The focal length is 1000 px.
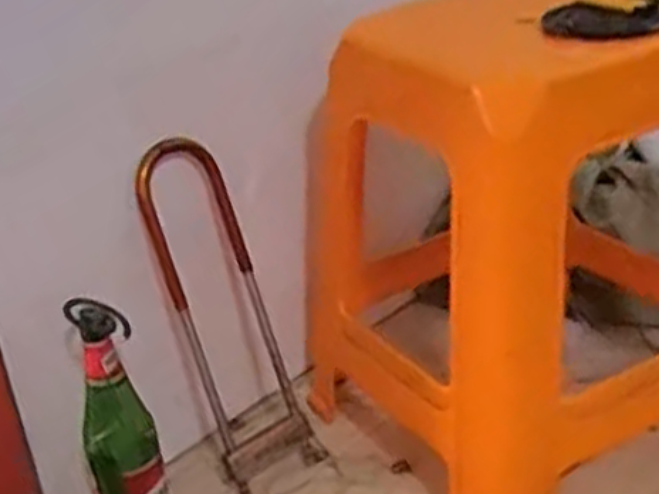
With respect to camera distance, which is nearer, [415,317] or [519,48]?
[519,48]

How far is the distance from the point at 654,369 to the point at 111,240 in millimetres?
598

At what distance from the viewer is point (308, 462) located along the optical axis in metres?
1.069

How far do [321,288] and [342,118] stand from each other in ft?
0.892

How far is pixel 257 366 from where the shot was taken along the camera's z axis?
127.3cm

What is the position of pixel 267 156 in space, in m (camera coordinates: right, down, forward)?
(-0.084, -0.121, 1.347)

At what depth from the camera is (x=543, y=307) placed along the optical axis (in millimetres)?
891

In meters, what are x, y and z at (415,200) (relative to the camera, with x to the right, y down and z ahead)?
(0.100, -0.053, 1.172)

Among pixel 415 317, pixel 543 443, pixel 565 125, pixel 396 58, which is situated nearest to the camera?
pixel 565 125

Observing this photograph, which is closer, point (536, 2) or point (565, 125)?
point (565, 125)

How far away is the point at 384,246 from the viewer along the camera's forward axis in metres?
1.221

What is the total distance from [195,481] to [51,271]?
341 mm

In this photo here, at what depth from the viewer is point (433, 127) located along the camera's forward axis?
43.47 inches

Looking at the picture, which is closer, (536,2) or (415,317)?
(536,2)

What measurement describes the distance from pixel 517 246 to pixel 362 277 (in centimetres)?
40.6

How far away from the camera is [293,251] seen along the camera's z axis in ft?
4.586

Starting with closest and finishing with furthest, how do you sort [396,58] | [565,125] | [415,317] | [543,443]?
[565,125] → [543,443] → [396,58] → [415,317]

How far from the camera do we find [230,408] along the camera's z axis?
128.6 cm

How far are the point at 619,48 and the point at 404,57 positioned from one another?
267mm

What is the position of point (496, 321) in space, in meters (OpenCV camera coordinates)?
(0.144, 0.065, 0.870)

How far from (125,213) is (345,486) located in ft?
1.257

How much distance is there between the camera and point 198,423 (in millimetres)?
1288

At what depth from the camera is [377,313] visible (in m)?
1.308
